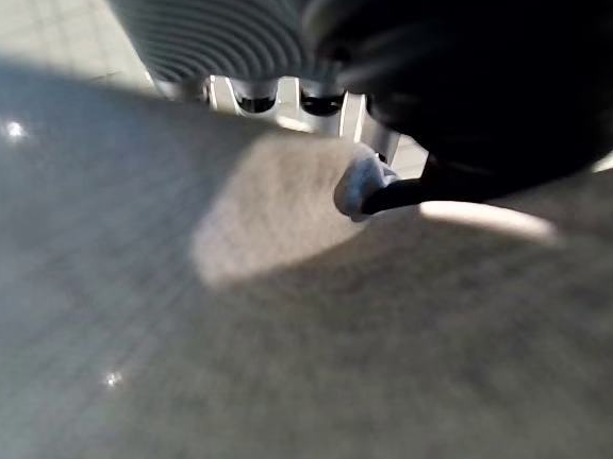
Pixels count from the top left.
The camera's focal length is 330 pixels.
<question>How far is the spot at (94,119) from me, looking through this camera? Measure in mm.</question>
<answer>63</answer>
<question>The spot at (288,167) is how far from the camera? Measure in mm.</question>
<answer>81</answer>
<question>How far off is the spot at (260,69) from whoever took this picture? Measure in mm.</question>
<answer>84</answer>
